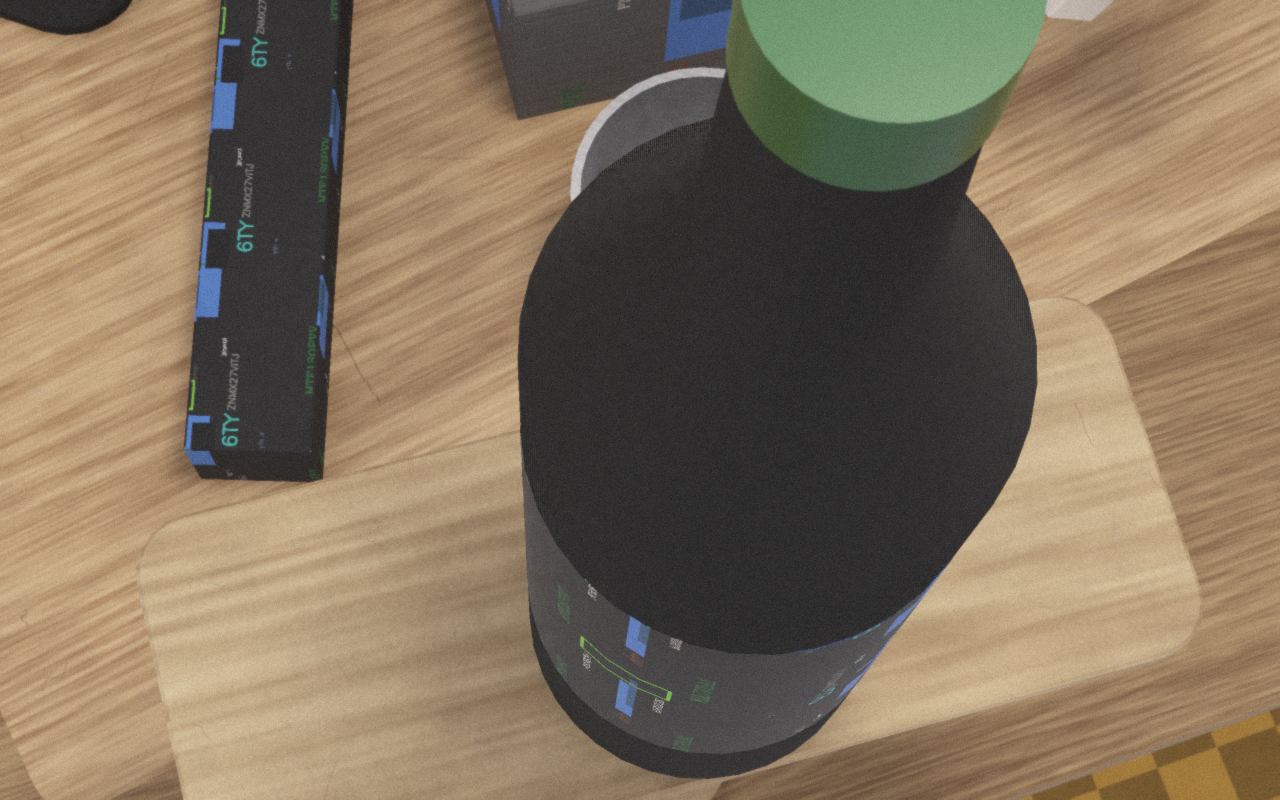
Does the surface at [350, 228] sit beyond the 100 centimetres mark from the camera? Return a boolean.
false
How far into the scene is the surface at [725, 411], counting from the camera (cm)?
approximately 28.7 centimetres
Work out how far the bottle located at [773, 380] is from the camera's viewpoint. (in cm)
approximately 28.0 centimetres
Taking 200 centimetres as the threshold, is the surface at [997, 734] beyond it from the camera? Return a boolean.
false
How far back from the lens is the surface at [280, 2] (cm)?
approximately 76.5 centimetres
